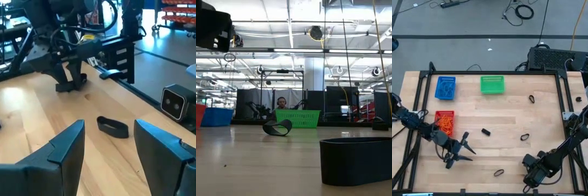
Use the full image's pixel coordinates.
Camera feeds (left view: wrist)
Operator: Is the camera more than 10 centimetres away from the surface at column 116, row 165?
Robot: Yes
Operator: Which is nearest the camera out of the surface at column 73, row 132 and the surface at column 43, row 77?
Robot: The surface at column 73, row 132, it seems.
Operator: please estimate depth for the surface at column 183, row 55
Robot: Roughly 258.6 centimetres.
